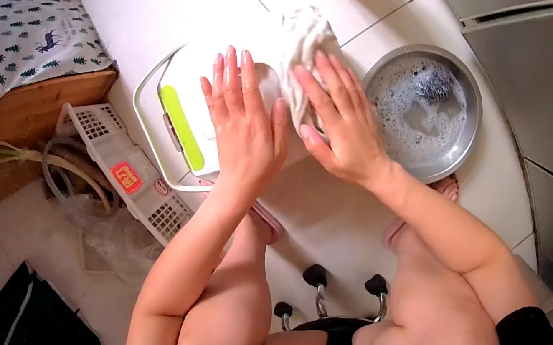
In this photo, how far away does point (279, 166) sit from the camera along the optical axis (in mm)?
298

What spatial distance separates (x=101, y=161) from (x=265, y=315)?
17.87 inches

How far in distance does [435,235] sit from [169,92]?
16.61 inches

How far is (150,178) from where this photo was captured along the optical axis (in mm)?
609

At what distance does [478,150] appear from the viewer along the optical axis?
17.51 inches

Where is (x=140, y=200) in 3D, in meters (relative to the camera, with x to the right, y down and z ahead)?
(-0.311, 0.066, 0.527)

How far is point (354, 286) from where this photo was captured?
0.691m

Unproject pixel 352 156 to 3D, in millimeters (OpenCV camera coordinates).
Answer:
(89, -18, 291)

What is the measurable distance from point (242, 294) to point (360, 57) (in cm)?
46.2

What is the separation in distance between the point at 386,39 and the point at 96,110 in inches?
27.24

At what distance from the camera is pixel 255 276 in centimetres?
38.1

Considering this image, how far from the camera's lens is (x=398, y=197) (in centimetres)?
29.3

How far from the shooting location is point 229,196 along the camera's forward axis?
0.948 feet

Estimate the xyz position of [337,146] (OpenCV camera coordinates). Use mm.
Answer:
(71, -30, 290)

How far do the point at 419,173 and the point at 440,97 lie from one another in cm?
16.9

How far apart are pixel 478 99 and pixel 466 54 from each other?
10.6cm

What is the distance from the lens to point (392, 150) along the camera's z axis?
1.579 ft

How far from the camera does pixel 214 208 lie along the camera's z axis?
29.2 centimetres
